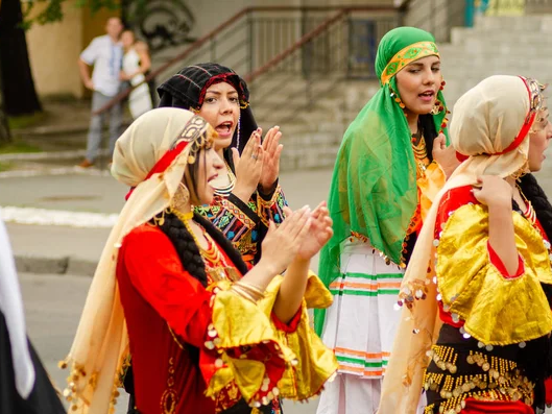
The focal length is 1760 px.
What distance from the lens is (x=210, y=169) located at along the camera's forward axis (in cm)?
566

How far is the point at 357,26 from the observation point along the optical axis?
29178mm

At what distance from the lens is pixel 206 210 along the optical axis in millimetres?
7282

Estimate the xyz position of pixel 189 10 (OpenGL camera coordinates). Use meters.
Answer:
(-1.72, 3.90, -34.97)

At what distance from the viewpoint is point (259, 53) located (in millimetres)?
32480

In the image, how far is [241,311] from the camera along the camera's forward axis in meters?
5.25

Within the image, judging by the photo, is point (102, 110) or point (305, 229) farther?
point (102, 110)

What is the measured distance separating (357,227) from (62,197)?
1402 centimetres

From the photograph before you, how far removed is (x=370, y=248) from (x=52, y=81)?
3106cm

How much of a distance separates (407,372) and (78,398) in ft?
5.05

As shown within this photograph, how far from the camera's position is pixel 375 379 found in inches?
331

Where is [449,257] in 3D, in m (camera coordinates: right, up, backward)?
(0.60, -0.17, -6.15)

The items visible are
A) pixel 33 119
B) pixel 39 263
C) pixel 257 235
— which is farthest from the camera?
pixel 33 119

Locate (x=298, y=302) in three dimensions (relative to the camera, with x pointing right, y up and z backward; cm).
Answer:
(7, -31, -571)

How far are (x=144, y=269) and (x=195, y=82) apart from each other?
2370mm

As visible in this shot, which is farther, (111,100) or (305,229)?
(111,100)

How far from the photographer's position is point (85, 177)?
25.6 metres

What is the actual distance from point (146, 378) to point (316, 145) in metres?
21.2

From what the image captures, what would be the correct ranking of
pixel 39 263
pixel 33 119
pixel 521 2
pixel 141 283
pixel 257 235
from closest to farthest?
pixel 141 283, pixel 257 235, pixel 39 263, pixel 521 2, pixel 33 119

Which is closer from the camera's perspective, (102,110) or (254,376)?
(254,376)

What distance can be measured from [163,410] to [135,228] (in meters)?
0.60

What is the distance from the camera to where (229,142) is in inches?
296

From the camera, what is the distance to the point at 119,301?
18.4ft
